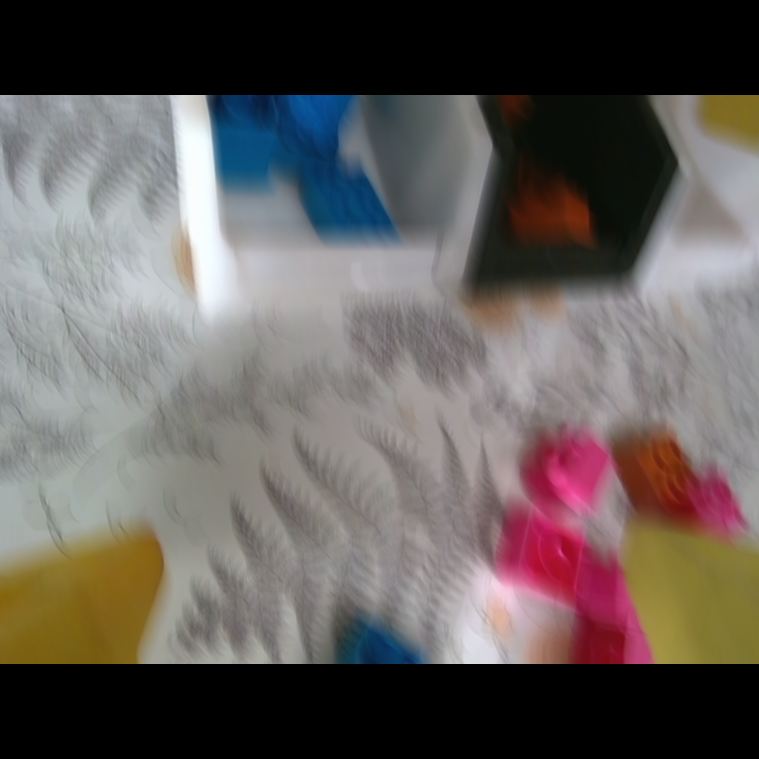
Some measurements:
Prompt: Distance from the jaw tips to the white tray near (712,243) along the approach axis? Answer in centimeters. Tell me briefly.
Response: 23.1 cm or so.

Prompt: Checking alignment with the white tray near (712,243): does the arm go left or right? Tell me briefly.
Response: I'd say right.

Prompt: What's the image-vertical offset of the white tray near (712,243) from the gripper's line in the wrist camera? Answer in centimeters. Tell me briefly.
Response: I'd say 2.3 cm up.

